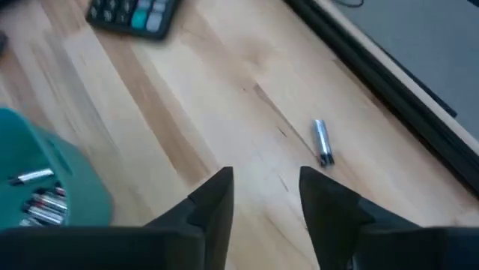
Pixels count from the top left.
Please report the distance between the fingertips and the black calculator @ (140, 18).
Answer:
~30.1 cm
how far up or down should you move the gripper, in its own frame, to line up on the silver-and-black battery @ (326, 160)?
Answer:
5.3 cm down
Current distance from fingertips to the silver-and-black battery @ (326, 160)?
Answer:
~15.7 cm
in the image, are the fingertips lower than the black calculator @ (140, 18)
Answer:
yes
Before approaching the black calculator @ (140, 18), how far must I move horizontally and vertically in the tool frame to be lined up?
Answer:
14.2 cm left, then 9.0 cm up
